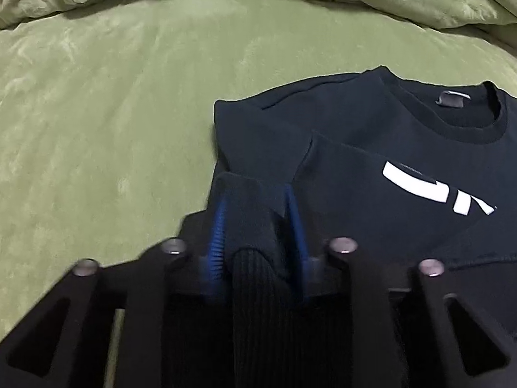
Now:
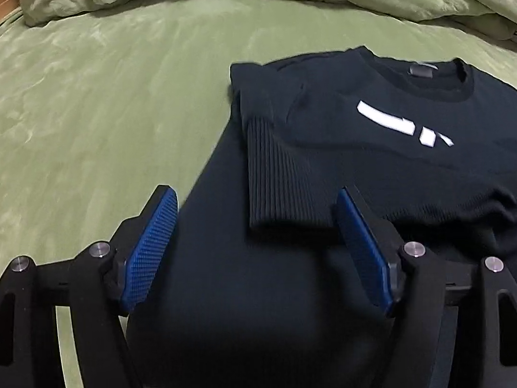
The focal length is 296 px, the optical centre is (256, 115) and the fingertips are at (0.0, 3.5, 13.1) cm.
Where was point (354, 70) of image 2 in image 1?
[373, 100]
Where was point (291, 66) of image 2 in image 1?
[296, 96]
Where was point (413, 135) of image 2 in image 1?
[447, 202]
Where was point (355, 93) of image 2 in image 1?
[376, 137]
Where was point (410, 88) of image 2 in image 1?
[440, 126]
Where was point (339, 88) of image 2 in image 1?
[356, 128]
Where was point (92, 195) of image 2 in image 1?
[46, 275]
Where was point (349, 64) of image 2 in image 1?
[367, 93]
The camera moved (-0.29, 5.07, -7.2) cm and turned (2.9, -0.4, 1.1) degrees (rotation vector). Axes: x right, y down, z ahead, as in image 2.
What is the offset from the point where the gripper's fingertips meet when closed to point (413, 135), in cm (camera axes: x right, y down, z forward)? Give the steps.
Same point in image 1: (447, 202)
Lens distortion: too large to triangulate
Depth ≈ 24.5 cm
Right of the camera ≈ 14.4 cm
Down from the camera ≈ 1.8 cm
Offset = (right, down, depth) − fingertips = (14.4, 1.8, 24.5) − (0.0, 3.5, 13.1) = (14.4, -1.7, 11.4) cm
Would the fingertips close on that exact spot? no
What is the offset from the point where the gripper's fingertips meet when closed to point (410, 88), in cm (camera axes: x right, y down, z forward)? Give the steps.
Same point in image 1: (440, 126)
Lens distortion: too large to triangulate
Depth ≈ 30.9 cm
Right of the camera ≈ 17.8 cm
Down from the camera ≈ -3.1 cm
Offset = (right, down, depth) − fingertips = (17.8, -3.1, 30.9) − (0.0, 3.5, 13.1) = (17.8, -6.6, 17.8) cm
Would the fingertips close on that exact spot? no
